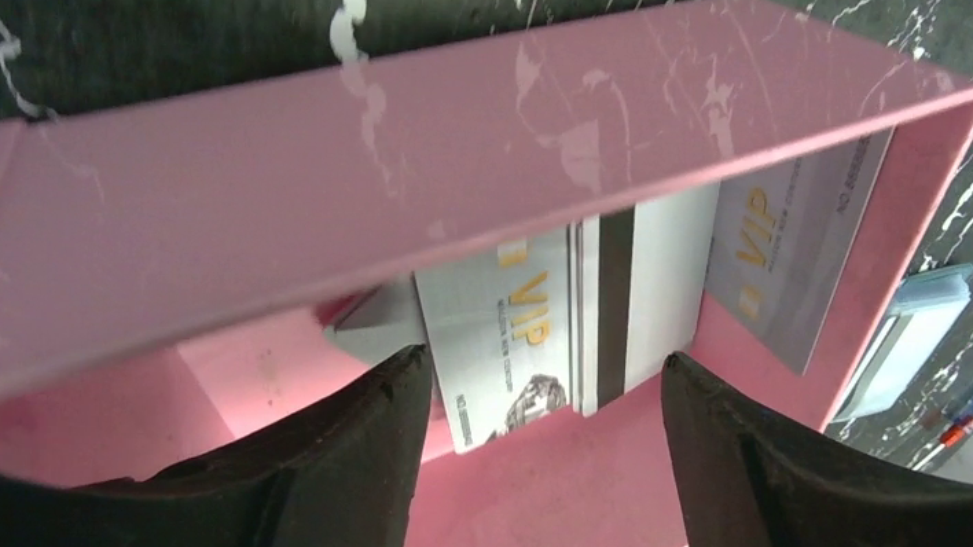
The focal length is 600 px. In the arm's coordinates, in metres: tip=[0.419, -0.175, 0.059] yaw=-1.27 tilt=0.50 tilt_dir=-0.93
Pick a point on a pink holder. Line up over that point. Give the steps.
Pink holder: pixel (197, 212)
Where the gripper would land: (505, 304)
Error right in the image ≈ -0.056 m
Error up in the image ≈ 0.065 m
Image right, in the arm's axes = (cos(yaw), sin(yaw)) = (cos(-1.27), sin(-1.27)) = (0.296, -0.955)
Image up, in the arm's axes = (-sin(yaw), cos(yaw)) = (0.955, 0.296)
Move = error right × image right + error up × image up = -0.056 × (0.296, -0.955) + 0.065 × (0.955, 0.296) = (0.045, 0.073) m
Goal = tip + move = (0.419, -0.175) + (0.045, 0.073) = (0.464, -0.102) m
Length of the move = √(0.045² + 0.073²) = 0.086 m
Lined up to begin with (within 0.02 m)? 0.086 ≥ 0.02, so no
